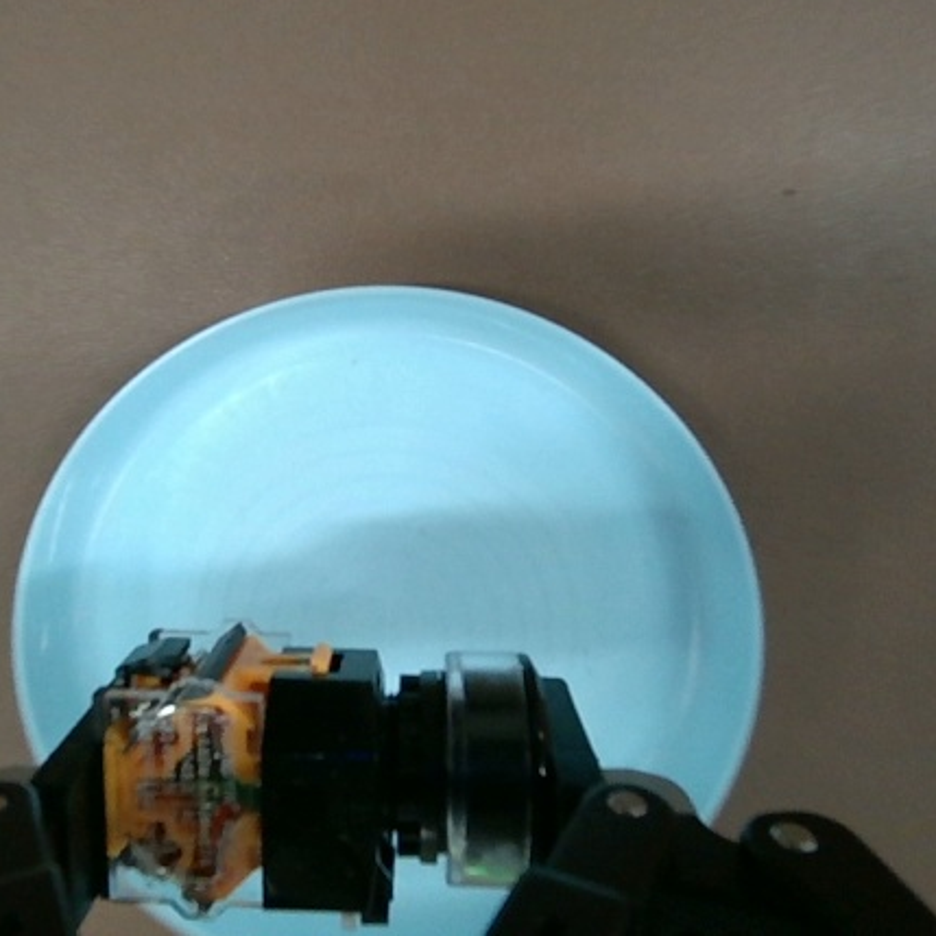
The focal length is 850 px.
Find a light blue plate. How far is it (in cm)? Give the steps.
Pixel: (413, 476)
Endpoints: (41, 507), (751, 568)
Span in pixels = √((751 - 41)² + (568 - 507)²) = 713 px
Real span ≈ 17.4 cm
Depth = focal length · real span / span in pixels = 850 · 17.4 / 713 = 20.7 cm
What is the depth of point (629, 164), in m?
0.208
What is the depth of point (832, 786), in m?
0.235
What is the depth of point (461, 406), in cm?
20.7
